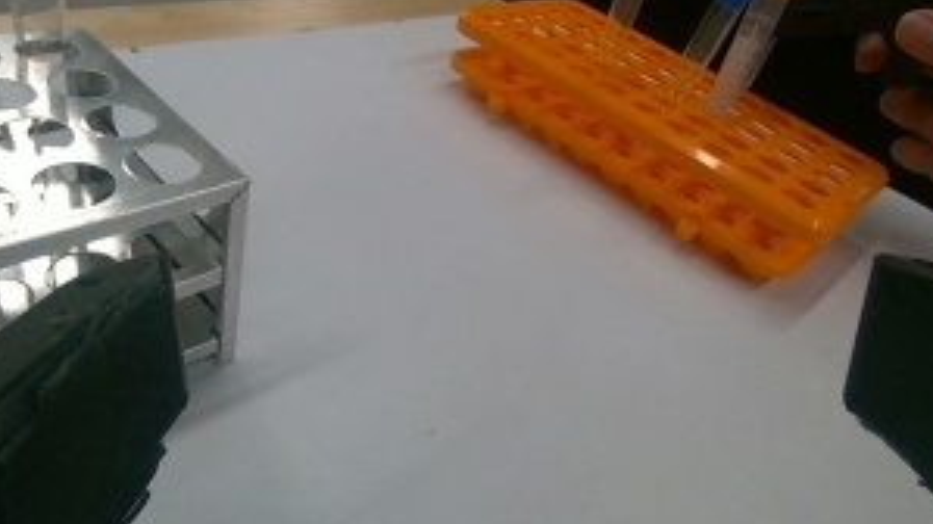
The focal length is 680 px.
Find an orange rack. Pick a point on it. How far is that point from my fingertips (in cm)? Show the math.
Where the fingertips would meet: pixel (502, 277), depth ≈ 11.2 cm
Orange rack: pixel (753, 182), depth ≈ 32.3 cm
Forward = object depth - fingertip depth = 32.3 - 11.2 = 21.1 cm
Right of the fingertips ≈ 13.9 cm
Down from the fingertips ≈ -4.2 cm
Distance = √(forward² + right² + down²) = √(21.1² + 13.9² + (-4.2)²) = 25.6 cm
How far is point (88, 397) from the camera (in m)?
0.069
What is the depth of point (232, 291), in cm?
21.0
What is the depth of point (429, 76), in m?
0.443
